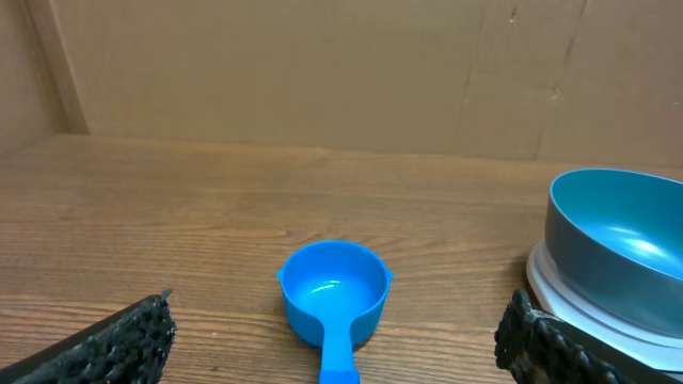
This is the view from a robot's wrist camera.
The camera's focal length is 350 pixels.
* **horizontal and vertical fingertip correction for the scale @ 655,348:** 0.234 m right; 0.145 m down.
* **sideways move to the small blue scoop @ 335,276:** 0.006 m left.
* **fingertip plane to the scale @ 655,348:** 0.109 m.
* **jaw tips to the small blue scoop @ 335,276 forward along the gripper's axis:** 0.182 m.
